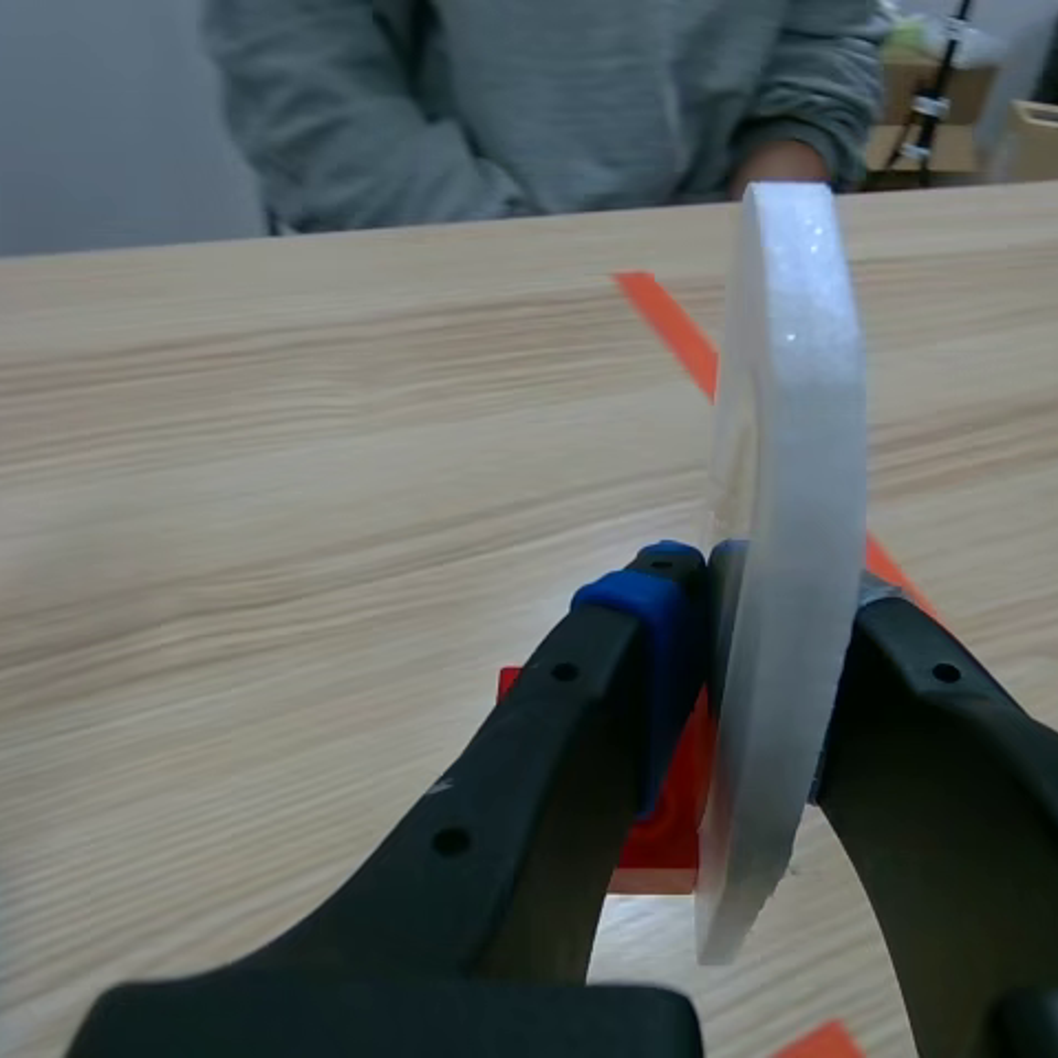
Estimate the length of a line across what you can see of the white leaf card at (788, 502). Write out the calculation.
Real size ~ 9.5 cm
Endpoints: (775, 889), (800, 184)
Size in pixels = sqrt((800 - 775)**2 + (889 - 184)**2) = 705 px
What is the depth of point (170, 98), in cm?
92.6
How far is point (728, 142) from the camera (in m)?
0.749
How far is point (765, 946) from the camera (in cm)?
20.5
